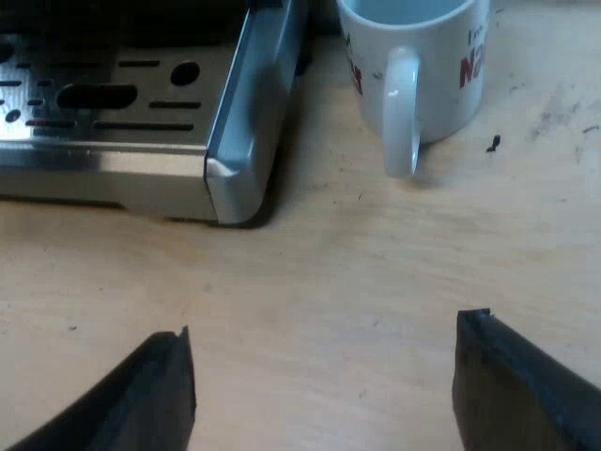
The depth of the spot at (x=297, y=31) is 38.0 cm.
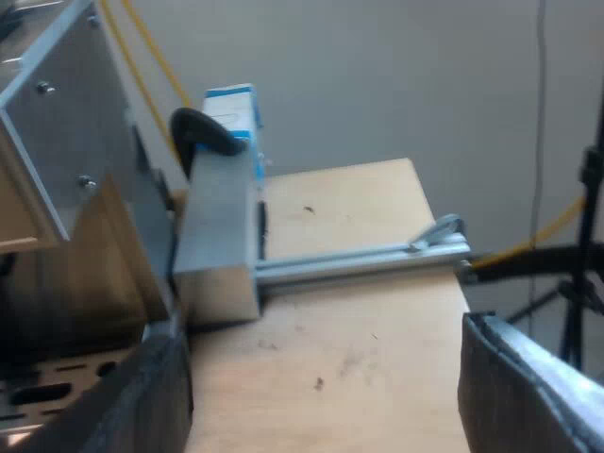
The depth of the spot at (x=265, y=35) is 123.7 cm.
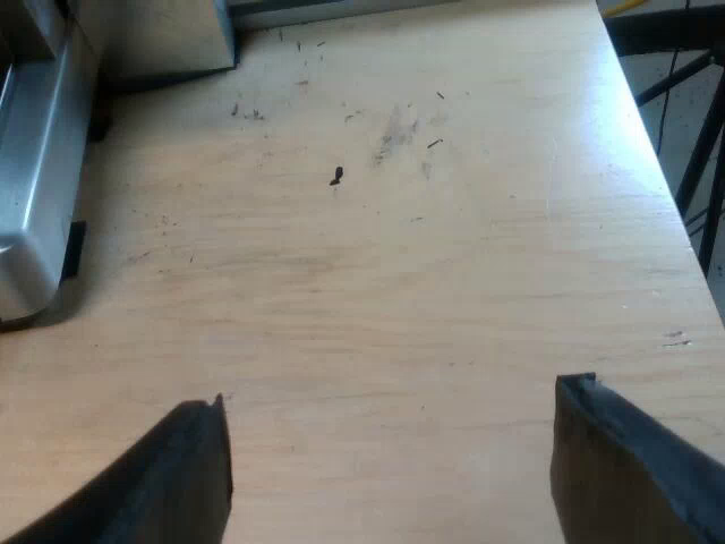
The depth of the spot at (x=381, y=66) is 41.0 cm.
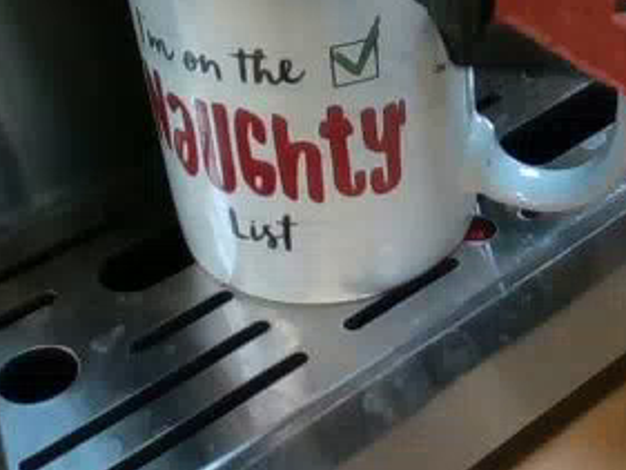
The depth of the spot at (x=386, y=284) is 34.0 cm.
